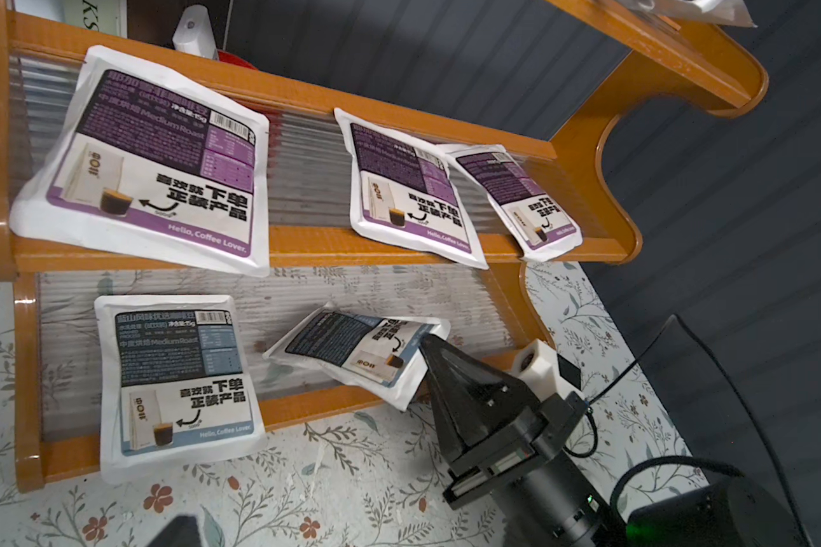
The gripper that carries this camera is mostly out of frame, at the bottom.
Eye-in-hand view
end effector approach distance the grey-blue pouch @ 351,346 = 0.207 meters
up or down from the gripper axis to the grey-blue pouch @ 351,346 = down
